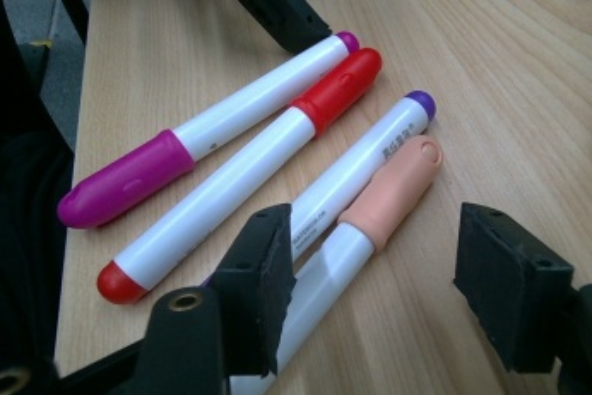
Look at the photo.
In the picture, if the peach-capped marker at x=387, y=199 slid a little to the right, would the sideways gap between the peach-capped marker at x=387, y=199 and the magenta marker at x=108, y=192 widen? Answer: yes
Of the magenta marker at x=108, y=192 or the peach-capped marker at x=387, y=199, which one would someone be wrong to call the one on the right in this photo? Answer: the magenta marker
